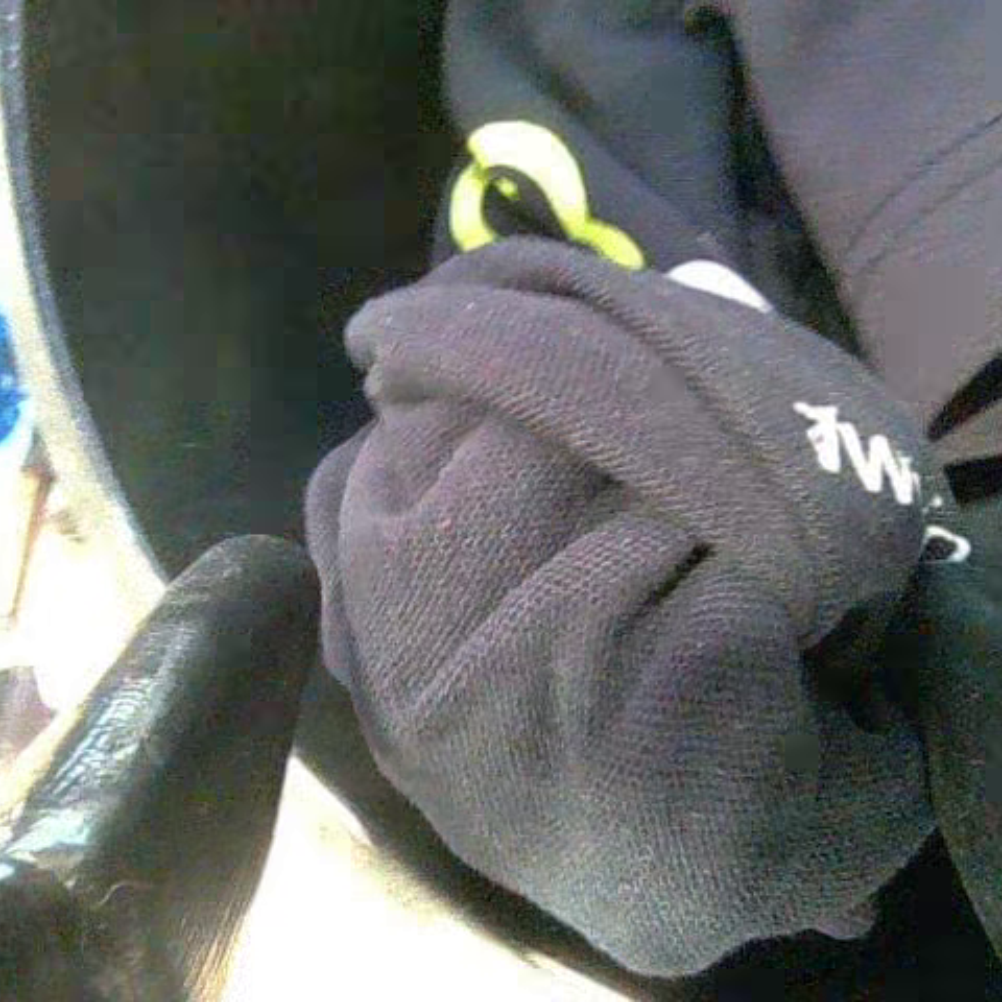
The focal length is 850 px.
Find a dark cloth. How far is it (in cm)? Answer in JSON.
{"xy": [593, 537], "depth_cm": 8.0}
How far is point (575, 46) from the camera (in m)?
0.173
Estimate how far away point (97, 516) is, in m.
0.137
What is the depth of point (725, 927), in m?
0.078
